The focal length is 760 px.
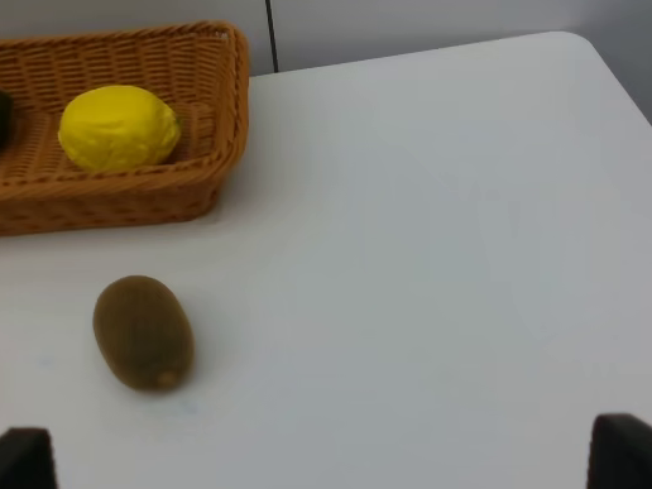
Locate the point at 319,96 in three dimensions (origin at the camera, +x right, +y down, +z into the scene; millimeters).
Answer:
(-6, -130, 673)

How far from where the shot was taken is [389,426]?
420 mm

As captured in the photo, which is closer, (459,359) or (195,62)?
(459,359)

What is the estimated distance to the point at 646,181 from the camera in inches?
22.28

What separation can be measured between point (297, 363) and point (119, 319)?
10.8cm

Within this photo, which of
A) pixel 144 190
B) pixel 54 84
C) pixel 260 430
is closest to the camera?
pixel 260 430

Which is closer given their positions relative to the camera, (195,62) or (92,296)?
(92,296)

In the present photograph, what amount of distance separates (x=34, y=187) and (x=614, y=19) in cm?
54.5

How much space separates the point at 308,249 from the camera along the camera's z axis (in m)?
0.531

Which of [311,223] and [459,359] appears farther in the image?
[311,223]

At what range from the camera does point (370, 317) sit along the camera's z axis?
0.481 m

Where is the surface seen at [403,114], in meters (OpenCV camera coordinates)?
(0.065, -0.109, 0.646)

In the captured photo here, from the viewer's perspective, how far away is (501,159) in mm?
595

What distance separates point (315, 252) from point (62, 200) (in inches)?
6.78

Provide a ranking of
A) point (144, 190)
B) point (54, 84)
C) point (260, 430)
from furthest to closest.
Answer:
1. point (54, 84)
2. point (144, 190)
3. point (260, 430)

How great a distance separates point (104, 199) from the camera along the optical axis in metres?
0.514

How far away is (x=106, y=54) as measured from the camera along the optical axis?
0.649 meters

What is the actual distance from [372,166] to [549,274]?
16.6cm

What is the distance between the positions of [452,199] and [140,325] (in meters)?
0.252

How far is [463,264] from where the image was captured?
512mm

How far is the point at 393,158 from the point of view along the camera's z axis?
1.977 feet

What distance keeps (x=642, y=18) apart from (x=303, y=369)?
0.504 meters

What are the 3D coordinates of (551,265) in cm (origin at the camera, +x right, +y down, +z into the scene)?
(14.7, 1.4, 50.7)
